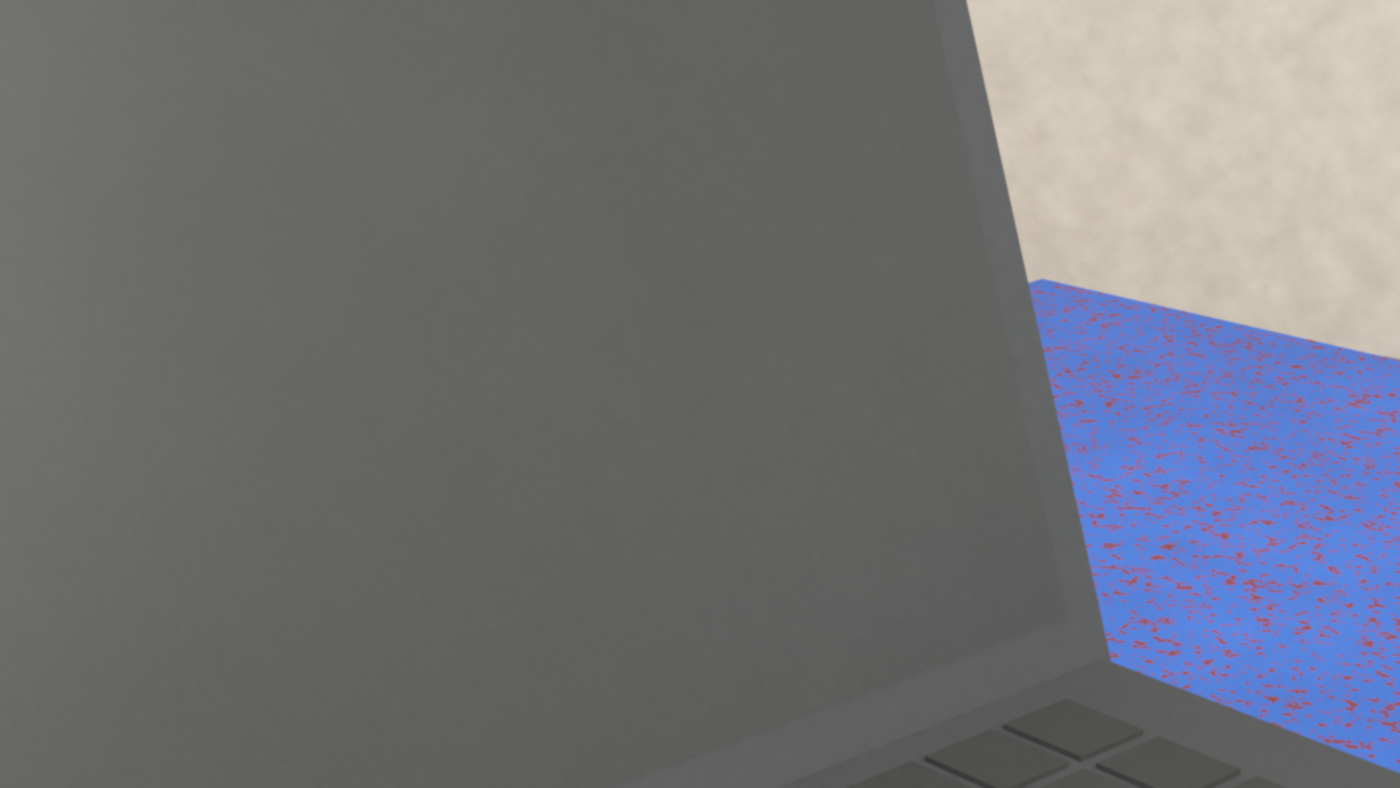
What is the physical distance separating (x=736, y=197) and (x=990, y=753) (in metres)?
0.10

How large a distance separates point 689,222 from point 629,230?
1.2cm

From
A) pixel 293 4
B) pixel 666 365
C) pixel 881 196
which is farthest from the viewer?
pixel 881 196

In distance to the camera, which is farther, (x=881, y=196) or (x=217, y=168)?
(x=881, y=196)

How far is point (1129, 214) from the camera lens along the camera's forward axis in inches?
135.81

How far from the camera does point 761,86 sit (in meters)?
0.42

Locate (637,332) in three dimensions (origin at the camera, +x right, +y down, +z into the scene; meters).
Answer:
(-0.009, -0.009, 0.397)

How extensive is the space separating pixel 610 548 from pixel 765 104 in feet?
0.26

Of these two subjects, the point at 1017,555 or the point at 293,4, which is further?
the point at 1017,555

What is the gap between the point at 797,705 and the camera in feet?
1.34

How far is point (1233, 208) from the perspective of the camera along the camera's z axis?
11.068 feet

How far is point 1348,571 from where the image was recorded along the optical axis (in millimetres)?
537

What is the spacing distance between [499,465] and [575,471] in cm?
1.4

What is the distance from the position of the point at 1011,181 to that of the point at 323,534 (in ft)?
10.56

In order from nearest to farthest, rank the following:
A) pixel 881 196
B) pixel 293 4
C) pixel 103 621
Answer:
pixel 103 621 → pixel 293 4 → pixel 881 196

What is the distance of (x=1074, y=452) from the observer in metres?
0.60

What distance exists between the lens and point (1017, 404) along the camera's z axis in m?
0.45

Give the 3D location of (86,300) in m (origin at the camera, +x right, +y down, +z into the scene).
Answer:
(-0.078, -0.012, 0.337)

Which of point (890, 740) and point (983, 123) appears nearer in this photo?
point (890, 740)

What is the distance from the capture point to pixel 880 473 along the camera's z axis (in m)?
0.43

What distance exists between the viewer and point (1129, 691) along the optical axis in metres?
0.45

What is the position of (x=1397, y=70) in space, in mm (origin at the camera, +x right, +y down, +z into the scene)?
(850, -394, 3222)

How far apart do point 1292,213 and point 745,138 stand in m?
3.02
